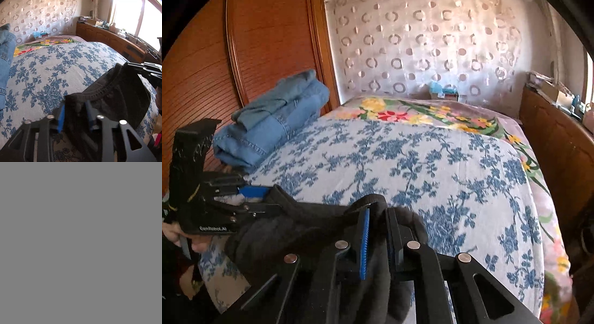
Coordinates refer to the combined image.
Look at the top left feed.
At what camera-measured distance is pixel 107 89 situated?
0.490 feet

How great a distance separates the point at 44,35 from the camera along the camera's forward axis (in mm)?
1378

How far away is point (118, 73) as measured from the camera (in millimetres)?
161

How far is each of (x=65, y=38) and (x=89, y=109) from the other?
4.258 feet

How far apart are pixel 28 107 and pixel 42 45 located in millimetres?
1020

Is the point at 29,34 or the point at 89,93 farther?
the point at 29,34

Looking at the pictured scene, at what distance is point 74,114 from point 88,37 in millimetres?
1882

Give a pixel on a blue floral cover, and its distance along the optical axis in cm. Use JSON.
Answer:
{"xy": [54, 75], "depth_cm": 18.2}

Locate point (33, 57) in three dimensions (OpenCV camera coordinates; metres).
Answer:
(-0.161, -0.083, 0.221)

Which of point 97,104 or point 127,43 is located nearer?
point 97,104

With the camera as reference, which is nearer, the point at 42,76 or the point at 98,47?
the point at 42,76

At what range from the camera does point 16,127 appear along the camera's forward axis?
0.082 metres

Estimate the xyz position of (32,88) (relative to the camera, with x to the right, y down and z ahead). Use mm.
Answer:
(-106, 16, 145)

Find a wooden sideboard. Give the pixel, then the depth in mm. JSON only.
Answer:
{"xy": [114, 41], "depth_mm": 1168}

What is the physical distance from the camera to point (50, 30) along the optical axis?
1498 millimetres

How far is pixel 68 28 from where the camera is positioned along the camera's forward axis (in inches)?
66.13

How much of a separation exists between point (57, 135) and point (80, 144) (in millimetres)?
40

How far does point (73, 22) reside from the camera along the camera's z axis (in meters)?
1.633

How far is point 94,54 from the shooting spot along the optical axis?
0.287 meters
